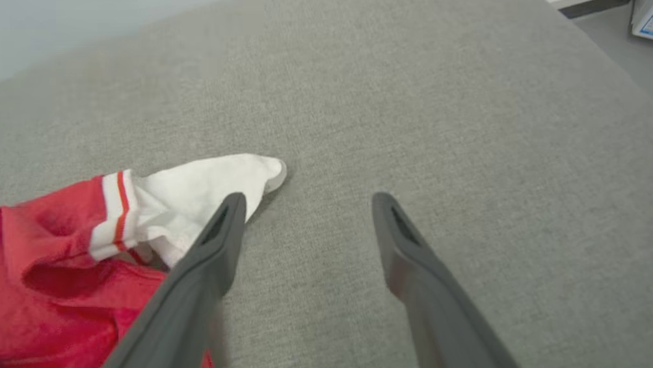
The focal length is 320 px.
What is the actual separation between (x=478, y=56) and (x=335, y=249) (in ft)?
0.606

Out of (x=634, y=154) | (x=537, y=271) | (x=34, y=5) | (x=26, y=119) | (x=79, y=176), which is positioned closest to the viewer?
(x=537, y=271)

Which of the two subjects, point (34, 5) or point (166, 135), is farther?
point (34, 5)

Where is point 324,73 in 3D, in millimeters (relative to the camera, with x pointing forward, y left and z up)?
(253, 1, 88)

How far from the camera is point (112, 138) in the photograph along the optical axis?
0.245 m

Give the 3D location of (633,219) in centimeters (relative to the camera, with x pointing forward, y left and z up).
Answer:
(17.7, -16.7, -1.9)

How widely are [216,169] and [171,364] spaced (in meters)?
0.152

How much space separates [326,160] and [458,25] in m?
0.167

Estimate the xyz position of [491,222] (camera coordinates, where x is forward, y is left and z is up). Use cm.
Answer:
(18.4, -9.3, -2.2)

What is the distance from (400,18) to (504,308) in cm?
23.8

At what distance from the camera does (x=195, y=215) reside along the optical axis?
0.599ft

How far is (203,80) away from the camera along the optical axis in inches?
10.49

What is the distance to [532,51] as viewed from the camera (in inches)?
9.65

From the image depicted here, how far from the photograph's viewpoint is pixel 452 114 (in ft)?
0.728

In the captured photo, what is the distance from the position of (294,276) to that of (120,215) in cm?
9.9

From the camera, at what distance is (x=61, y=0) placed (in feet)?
1.437

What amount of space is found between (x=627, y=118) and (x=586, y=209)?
0.079m

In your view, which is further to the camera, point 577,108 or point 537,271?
point 577,108

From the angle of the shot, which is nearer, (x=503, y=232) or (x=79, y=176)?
(x=503, y=232)

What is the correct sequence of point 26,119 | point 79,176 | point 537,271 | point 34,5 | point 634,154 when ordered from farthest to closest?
1. point 34,5
2. point 26,119
3. point 79,176
4. point 634,154
5. point 537,271

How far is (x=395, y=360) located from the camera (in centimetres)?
15.9

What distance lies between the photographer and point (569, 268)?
0.168 metres

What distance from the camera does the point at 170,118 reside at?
0.248 m
